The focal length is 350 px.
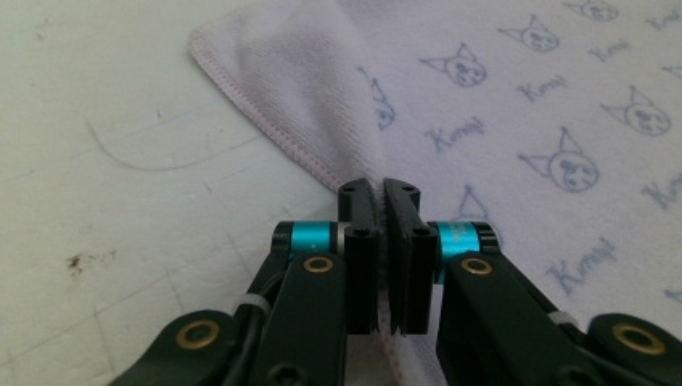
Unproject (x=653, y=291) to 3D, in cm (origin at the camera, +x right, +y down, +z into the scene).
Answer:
(10.1, 3.2, 11.2)

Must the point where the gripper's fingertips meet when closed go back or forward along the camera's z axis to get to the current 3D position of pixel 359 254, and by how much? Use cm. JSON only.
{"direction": "back", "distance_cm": 3.8}

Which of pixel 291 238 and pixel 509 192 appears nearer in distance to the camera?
pixel 291 238

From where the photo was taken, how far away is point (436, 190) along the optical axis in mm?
125

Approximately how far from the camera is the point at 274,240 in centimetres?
8.0

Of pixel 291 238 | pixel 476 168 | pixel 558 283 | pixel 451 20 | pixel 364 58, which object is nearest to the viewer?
pixel 291 238

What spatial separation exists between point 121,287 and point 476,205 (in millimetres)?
116

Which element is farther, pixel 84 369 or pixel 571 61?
pixel 571 61

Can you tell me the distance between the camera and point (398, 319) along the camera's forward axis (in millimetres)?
81

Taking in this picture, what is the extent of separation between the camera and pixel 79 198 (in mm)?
112

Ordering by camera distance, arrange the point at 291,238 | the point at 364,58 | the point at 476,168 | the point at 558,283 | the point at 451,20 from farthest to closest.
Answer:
the point at 451,20 > the point at 364,58 > the point at 476,168 > the point at 558,283 > the point at 291,238

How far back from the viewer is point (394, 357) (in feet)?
0.266

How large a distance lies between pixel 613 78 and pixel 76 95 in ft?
0.781

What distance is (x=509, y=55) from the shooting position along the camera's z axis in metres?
0.171

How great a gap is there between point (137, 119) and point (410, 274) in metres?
0.116

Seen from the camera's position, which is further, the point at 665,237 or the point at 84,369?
the point at 665,237

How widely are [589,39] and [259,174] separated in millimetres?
187

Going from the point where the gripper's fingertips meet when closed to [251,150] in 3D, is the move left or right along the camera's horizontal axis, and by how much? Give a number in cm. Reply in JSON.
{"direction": "left", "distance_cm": 4.2}

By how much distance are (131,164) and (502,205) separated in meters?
0.131

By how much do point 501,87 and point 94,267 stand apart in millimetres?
170

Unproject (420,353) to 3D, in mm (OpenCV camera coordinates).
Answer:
(19, 38, 83)

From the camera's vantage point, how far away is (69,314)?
9.4 centimetres

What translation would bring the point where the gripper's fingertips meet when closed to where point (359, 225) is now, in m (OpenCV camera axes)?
(-0.006, 0.000, -0.035)

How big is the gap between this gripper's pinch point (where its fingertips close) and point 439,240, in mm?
36

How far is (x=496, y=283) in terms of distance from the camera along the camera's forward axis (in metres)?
0.065

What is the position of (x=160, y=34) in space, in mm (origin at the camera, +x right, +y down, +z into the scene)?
(-82, -72, 157)

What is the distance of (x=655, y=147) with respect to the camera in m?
0.146
